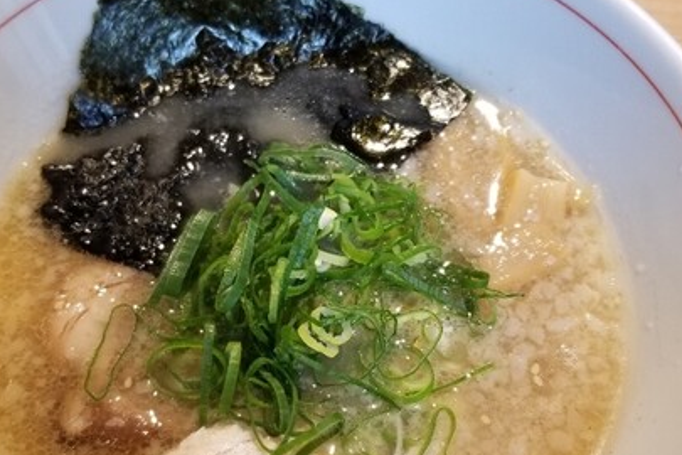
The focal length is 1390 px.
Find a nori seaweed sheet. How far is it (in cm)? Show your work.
Pixel: (209, 49)
Opposite edges: (44, 167), (381, 26)
Apparent size = sqrt((381 - 44)^2 + (167 - 26)^2) = 365 px
Physical size ≈ 9.0 cm
Distance from the camera = focal length * physical size / apparent size = 1390 * 9.0 / 365 = 34.3 cm
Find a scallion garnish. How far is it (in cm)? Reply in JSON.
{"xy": [315, 312], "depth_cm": 30.5}
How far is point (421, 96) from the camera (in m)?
0.345
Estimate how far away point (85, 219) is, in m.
0.338
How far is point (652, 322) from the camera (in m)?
0.303
